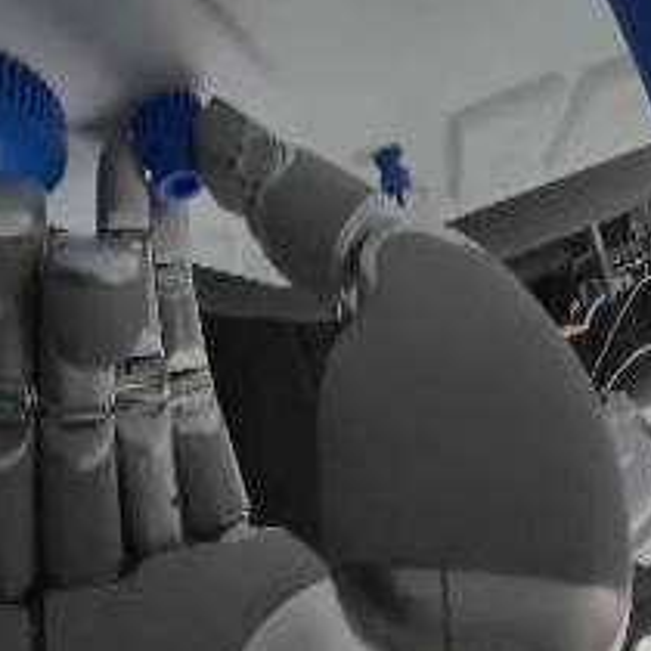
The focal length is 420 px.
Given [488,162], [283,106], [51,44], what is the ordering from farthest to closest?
[488,162]
[283,106]
[51,44]

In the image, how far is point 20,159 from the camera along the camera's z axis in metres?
0.08

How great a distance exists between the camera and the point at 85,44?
2.99 inches

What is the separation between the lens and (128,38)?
0.262 feet

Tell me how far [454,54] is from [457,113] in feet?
0.15

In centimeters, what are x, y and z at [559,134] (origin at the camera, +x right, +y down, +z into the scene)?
(12.9, -7.9, 20.0)

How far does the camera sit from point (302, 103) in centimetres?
12.8

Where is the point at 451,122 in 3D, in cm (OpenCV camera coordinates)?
(5.5, -6.8, 16.7)

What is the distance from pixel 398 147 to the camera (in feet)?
0.57

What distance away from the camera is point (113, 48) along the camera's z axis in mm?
81

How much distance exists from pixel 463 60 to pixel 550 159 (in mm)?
154

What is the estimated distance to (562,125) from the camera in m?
0.19

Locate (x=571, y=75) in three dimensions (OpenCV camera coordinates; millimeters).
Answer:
(105, -79, 147)

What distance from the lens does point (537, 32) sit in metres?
0.11

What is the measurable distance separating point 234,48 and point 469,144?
0.390ft

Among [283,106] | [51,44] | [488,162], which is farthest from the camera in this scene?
[488,162]

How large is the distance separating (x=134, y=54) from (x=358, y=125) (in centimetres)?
8.8

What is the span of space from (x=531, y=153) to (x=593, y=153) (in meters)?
0.09

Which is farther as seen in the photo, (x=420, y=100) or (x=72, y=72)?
(x=420, y=100)

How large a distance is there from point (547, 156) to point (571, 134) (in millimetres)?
27

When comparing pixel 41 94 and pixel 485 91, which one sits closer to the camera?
pixel 41 94

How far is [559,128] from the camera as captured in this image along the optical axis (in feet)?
0.62

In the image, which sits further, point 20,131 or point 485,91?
point 485,91
